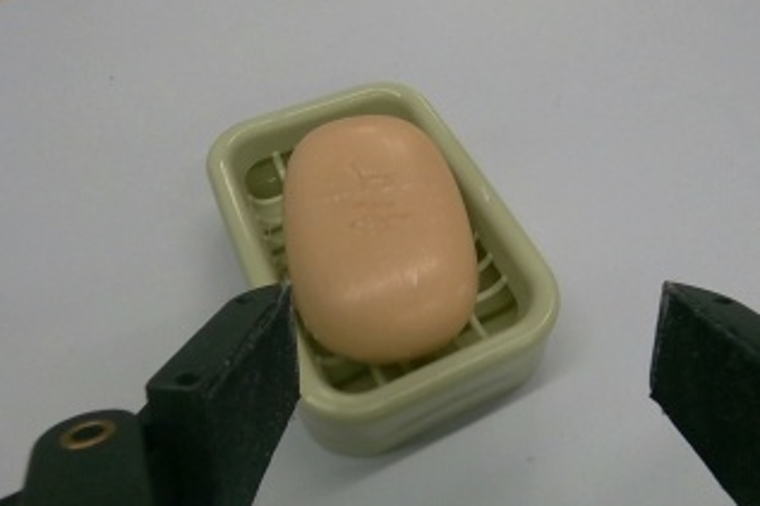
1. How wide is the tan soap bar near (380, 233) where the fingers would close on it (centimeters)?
around 5.5 centimeters
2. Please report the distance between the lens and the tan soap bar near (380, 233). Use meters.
around 0.152 meters
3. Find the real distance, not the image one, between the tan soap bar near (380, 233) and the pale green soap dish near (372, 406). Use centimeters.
around 4.9 centimeters
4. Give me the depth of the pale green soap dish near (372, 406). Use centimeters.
around 13.7 centimeters
